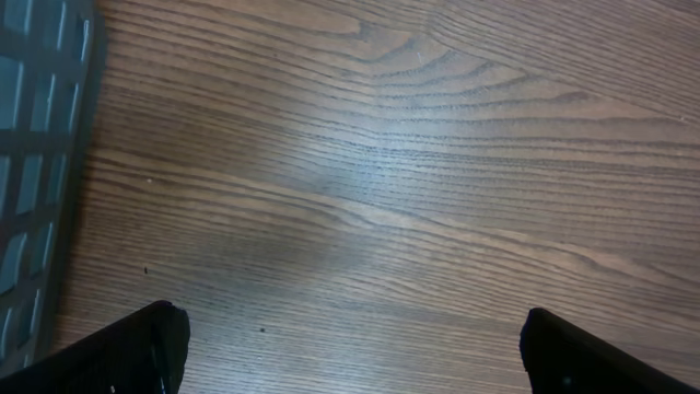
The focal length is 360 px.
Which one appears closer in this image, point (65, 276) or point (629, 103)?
point (65, 276)

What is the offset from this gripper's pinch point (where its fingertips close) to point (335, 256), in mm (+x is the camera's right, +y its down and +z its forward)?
(-11, 9, 166)

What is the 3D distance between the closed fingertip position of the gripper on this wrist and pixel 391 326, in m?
0.19

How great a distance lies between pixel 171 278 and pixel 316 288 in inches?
3.97

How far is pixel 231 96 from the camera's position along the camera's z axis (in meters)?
0.24

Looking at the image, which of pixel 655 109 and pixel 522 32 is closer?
pixel 522 32

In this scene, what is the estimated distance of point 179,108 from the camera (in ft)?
0.76

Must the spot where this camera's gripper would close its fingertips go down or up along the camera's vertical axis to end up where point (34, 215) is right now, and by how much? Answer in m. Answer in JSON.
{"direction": "up", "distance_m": 0.026}

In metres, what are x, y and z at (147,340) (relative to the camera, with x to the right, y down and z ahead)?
(-0.048, 0.033, 0.082)

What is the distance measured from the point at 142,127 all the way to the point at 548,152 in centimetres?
29.7

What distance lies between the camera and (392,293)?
272 mm

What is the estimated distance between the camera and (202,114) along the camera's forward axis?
23.4cm

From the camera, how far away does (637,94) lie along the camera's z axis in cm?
28.8

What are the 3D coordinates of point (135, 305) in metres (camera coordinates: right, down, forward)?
(-0.149, 0.074, 0.242)

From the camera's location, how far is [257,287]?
10.02 inches

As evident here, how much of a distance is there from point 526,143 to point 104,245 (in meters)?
0.31

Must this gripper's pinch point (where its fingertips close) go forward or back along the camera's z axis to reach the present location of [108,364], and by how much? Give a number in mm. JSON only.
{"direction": "back", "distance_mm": 26}

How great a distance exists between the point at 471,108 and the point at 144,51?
227 mm

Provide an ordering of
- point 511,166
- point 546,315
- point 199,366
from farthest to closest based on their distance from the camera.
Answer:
point 511,166
point 199,366
point 546,315

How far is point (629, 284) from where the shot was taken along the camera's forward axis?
0.31 meters

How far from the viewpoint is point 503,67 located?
266 millimetres

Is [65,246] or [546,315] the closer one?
[546,315]

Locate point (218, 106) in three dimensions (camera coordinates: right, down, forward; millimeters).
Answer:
(-89, -61, 235)

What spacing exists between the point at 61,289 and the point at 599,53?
1.406 ft

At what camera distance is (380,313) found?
0.27 metres

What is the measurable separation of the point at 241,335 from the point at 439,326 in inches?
5.99

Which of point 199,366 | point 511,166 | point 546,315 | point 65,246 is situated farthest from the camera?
point 511,166
